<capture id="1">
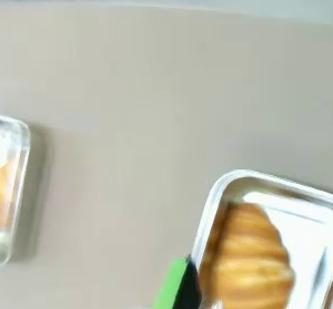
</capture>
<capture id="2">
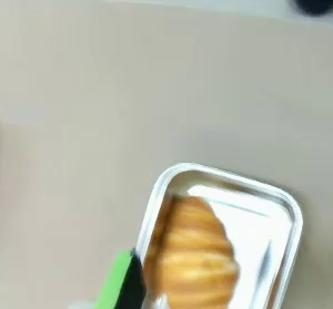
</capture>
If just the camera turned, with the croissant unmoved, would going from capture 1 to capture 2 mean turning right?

yes

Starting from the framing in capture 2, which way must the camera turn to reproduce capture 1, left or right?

left

